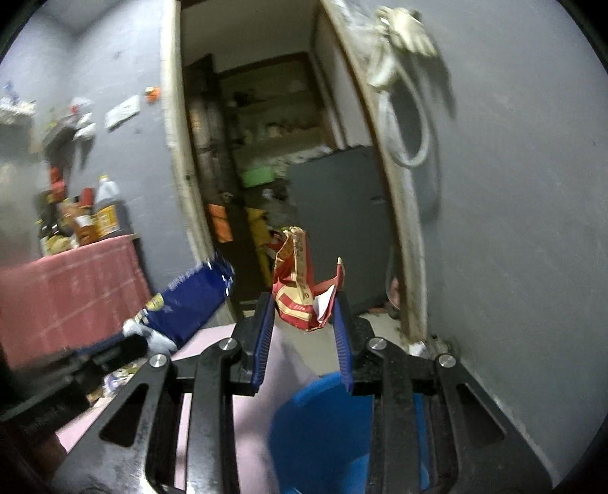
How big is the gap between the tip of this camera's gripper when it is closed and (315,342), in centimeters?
107.8

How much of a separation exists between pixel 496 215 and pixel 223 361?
25.13 inches

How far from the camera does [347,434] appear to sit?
0.318 m

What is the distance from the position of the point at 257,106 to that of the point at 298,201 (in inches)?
51.94

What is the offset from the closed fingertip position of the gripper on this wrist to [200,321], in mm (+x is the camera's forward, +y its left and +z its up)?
(23, 73, -22)

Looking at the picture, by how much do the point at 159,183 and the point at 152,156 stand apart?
0.345 feet

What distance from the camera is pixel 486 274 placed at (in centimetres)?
50.4

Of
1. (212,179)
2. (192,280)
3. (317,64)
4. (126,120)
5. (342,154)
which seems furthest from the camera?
(317,64)

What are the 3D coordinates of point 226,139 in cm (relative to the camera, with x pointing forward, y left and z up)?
(143.2, 49.7, 69.5)

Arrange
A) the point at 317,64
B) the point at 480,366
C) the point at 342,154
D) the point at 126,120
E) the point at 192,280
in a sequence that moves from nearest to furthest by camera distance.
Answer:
the point at 192,280, the point at 480,366, the point at 126,120, the point at 342,154, the point at 317,64

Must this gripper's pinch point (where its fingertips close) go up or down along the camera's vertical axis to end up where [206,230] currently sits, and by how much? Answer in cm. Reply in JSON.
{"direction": "up", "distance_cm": 7.6}

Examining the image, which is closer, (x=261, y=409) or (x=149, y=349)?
(x=149, y=349)

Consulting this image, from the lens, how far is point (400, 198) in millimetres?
726

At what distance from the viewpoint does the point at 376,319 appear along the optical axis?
1116 mm

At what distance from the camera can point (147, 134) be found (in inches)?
25.31

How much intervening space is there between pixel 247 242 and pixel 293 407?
51.38 inches

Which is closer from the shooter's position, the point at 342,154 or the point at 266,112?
the point at 342,154

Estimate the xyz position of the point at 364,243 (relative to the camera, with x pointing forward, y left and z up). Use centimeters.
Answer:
(110.6, -31.9, -0.7)

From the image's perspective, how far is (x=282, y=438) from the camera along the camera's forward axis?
22.5 centimetres

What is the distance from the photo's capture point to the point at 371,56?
1.791 feet

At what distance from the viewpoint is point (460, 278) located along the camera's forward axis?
0.639 metres

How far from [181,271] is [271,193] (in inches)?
41.78

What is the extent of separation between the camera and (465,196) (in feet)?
1.764

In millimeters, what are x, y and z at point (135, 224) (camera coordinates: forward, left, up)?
(691, 589, 62)

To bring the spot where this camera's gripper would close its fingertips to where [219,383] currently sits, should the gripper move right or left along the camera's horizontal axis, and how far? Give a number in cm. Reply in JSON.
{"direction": "left", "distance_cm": 2.5}

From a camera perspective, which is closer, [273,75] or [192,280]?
[192,280]

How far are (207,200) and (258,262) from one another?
823 mm
